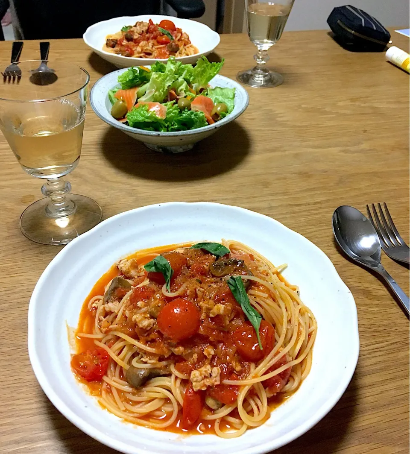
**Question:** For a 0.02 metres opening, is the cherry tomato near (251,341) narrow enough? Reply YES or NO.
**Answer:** NO

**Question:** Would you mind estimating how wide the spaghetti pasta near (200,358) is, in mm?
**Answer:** Best guess: 188 millimetres.

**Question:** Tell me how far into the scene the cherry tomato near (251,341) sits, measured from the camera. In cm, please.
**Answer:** About 46.5 centimetres.

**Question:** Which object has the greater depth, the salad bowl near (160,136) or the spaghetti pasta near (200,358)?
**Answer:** The salad bowl is more distant.

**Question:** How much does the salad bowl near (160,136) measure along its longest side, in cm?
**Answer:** Estimated 16.2 centimetres.

